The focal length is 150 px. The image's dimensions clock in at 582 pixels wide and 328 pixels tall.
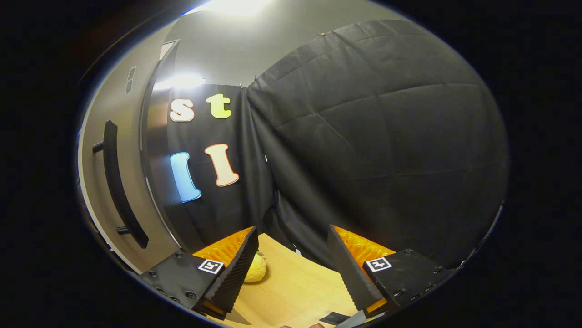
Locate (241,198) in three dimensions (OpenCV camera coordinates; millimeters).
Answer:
(-342, 244, 926)

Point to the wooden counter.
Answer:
(291, 291)

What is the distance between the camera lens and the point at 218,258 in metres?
0.077

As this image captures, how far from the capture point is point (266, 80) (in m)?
0.953

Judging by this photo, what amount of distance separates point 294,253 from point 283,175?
0.549 m

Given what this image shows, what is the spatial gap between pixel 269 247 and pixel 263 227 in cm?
29.4

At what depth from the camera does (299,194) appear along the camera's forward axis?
0.861m

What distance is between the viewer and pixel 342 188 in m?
0.666

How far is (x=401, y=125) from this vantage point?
418 mm

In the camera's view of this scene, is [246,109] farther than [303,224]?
Yes

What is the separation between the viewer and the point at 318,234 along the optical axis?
81.3 centimetres

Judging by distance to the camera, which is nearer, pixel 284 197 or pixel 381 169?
pixel 381 169

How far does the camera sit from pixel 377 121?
19.03 inches

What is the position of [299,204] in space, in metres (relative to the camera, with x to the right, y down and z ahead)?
(0.051, 0.267, 0.881)

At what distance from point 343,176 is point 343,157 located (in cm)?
10.0

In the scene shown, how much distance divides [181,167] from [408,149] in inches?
41.21

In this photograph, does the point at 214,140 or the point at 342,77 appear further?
the point at 214,140

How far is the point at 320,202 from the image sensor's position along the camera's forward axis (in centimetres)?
77.5
